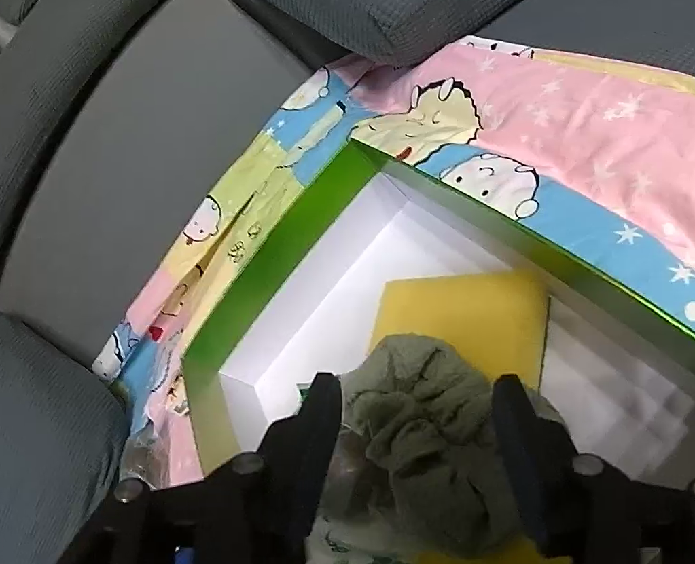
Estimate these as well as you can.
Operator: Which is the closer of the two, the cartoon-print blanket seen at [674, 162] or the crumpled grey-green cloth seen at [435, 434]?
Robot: The crumpled grey-green cloth.
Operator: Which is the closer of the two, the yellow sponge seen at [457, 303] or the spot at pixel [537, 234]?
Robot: The spot at pixel [537, 234].
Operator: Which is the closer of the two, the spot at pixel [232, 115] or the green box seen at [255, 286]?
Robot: The green box seen at [255, 286].
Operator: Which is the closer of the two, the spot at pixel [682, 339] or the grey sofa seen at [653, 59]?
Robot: The spot at pixel [682, 339].
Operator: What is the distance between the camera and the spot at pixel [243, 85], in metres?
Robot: Approximately 0.543 metres.
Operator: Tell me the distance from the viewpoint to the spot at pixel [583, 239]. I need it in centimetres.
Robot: Approximately 20.9 centimetres.
